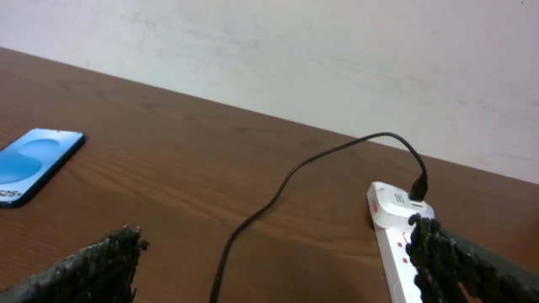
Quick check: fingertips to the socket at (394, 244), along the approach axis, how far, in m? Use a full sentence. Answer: Depth-wise, along the approach, the socket at (394, 244) lies in front of the fingers by 0.167 m.
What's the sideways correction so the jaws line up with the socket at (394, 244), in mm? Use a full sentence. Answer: The left-right offset of the socket at (394, 244) with respect to the end effector is 144 mm to the right.
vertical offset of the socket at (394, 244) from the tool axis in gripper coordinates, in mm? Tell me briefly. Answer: It's 156 mm down in the gripper's frame.
